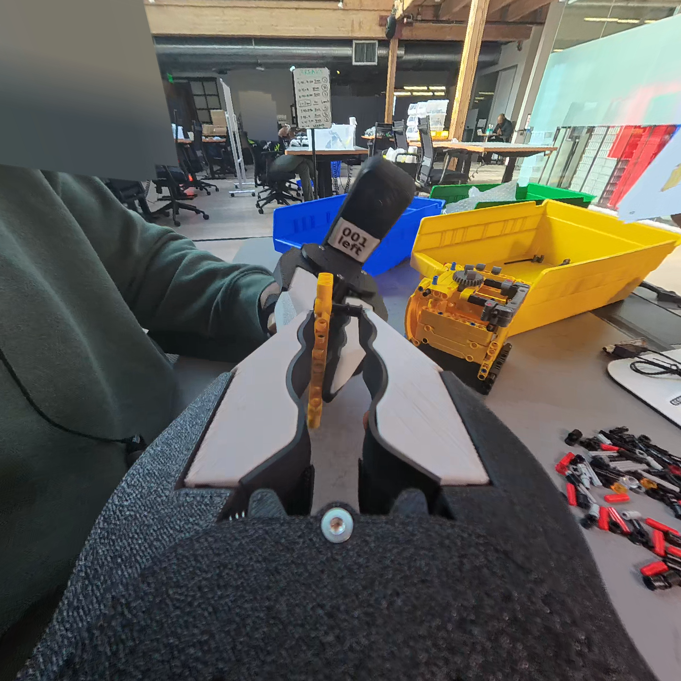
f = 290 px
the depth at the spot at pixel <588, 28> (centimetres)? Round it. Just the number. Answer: 384
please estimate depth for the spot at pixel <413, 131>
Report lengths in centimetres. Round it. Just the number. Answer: 437
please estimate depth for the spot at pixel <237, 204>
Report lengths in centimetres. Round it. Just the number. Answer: 429
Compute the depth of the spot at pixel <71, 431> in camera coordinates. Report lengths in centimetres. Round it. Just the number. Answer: 18
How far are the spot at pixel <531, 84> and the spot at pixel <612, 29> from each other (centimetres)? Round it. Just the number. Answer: 109
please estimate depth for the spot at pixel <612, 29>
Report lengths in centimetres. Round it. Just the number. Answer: 362
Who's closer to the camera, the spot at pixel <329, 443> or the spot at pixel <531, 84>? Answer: spot at pixel <329, 443>
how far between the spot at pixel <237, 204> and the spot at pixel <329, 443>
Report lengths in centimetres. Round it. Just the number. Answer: 482
